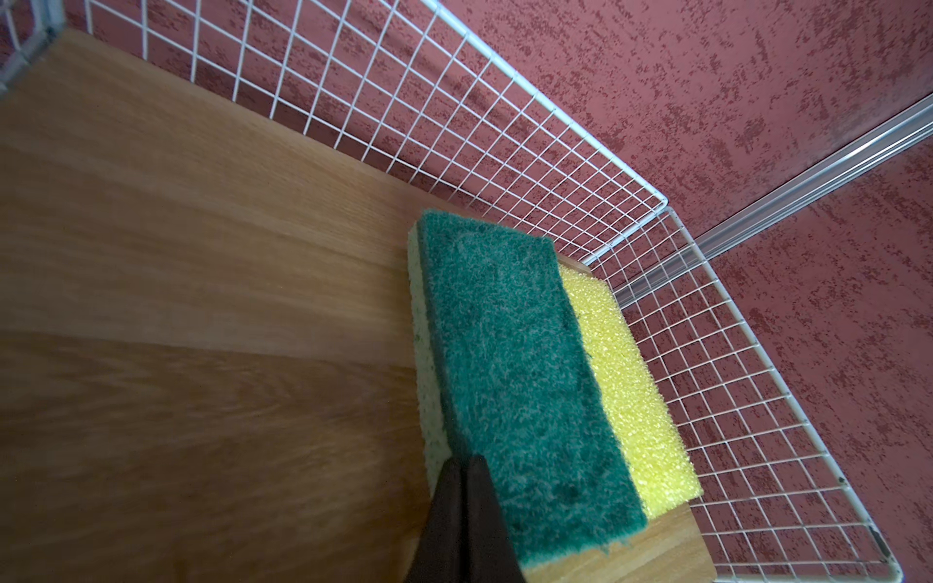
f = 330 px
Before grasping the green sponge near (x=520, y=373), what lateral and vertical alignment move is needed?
right by 2.2 cm and up by 1.1 cm
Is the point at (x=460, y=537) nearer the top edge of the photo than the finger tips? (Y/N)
N
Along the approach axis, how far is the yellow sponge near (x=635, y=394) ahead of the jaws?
6.1 cm
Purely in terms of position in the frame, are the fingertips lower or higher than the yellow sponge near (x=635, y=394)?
lower
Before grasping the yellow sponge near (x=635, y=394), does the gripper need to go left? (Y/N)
N
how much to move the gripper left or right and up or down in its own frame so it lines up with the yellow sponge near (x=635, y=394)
right by 8.7 cm and down by 2.9 cm
